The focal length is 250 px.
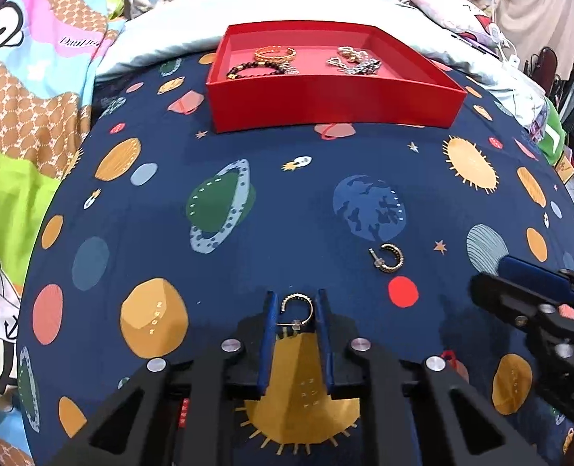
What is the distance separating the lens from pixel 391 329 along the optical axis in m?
0.120

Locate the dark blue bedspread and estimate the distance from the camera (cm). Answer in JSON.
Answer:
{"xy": [279, 222], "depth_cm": 15.2}

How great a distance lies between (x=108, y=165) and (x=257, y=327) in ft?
0.691

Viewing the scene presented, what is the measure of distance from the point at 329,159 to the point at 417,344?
0.458 ft

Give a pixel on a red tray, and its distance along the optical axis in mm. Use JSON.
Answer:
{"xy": [331, 101], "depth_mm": 180}

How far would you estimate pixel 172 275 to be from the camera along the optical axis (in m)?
0.135

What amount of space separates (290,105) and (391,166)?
0.093 metres

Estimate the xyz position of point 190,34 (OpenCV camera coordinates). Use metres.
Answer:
(-0.163, -0.329, 0.290)

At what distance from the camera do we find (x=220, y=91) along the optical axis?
0.159 m

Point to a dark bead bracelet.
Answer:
(255, 69)

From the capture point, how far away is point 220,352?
0.071m

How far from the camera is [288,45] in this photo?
1.021 feet

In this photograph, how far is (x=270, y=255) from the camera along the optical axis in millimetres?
142

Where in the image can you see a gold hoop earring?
(297, 309)

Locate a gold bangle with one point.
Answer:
(275, 53)

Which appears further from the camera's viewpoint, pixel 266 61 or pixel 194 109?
pixel 266 61

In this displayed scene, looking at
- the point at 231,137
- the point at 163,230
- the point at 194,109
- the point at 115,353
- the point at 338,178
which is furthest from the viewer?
the point at 194,109

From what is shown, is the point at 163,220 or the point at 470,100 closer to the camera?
the point at 163,220

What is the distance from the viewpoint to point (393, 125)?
0.666 ft

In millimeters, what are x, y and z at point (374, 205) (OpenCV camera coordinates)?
(59, -18, 159)

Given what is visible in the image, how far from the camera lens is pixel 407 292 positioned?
0.425ft

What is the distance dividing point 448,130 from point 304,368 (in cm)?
26.1
